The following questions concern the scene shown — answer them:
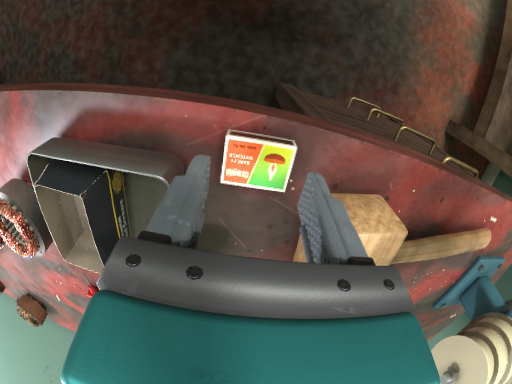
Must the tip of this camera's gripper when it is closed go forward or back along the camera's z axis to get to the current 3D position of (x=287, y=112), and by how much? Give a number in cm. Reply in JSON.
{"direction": "forward", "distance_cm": 3.8}

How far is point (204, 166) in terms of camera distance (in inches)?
5.12

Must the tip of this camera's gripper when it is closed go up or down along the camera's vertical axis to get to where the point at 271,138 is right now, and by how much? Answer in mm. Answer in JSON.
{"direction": "up", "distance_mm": 33}

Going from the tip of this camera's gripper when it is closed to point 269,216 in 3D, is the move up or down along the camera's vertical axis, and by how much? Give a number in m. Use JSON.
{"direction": "down", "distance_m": 0.029}

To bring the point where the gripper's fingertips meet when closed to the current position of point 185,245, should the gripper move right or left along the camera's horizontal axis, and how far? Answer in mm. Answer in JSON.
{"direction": "left", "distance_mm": 26}

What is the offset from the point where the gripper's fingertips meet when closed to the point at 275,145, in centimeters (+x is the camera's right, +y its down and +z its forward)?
(1.3, -2.7, 1.1)

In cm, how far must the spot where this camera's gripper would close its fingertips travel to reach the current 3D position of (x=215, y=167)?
5.1

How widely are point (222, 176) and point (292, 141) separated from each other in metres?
0.06

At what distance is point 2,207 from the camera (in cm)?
14.6

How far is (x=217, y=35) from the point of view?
2.376 feet

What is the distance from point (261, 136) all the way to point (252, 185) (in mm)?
38

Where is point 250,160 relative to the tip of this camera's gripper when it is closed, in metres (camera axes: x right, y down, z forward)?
(-0.004, -0.017, 0.017)

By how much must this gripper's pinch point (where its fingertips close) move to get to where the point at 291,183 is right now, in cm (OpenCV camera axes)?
(3.0, -0.1, 4.4)

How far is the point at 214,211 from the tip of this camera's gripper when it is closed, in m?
0.08

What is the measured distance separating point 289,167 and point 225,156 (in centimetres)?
4.8

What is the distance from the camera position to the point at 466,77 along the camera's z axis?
2.395ft

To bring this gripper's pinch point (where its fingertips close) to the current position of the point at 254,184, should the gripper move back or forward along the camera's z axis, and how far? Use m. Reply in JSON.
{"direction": "forward", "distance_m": 0.028}

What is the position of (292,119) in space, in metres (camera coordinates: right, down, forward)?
(0.028, -0.056, 0.173)

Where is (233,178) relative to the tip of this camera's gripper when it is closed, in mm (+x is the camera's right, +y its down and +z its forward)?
(-18, -4, 26)

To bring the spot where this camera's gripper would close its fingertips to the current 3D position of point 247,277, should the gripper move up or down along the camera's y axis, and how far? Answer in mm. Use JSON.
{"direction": "down", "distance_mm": 29}
